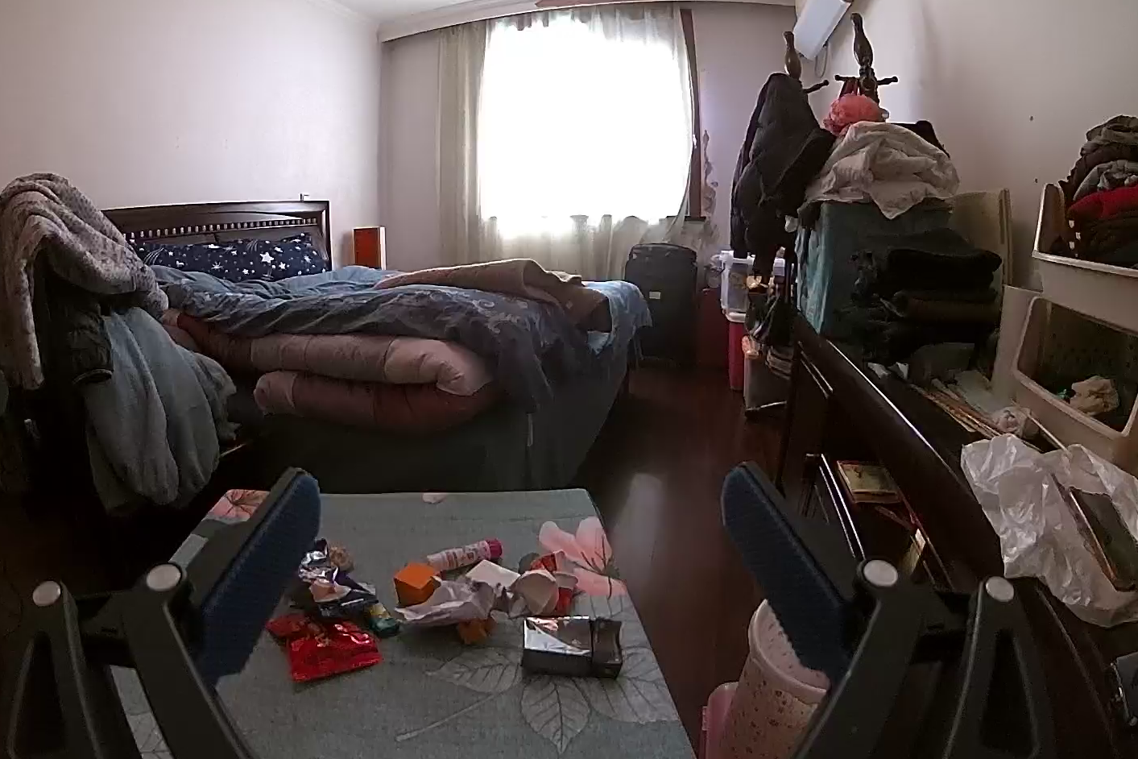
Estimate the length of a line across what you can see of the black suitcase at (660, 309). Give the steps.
Real span ≈ 69.9 cm
Opposite edges: (660, 243), (660, 357)
Span in the image = 357 - 243 = 114 px
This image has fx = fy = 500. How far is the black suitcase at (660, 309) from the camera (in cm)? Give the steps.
Distance = focal length · real span / span in the image = 500 · 69.9 / 114 = 306.6 cm
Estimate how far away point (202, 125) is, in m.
2.112
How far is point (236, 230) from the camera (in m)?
2.428
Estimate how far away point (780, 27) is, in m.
2.616
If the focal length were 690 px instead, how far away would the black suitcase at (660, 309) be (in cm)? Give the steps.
Distance = focal length · real span / span in the image = 690 · 69.9 / 114 = 423.1 cm
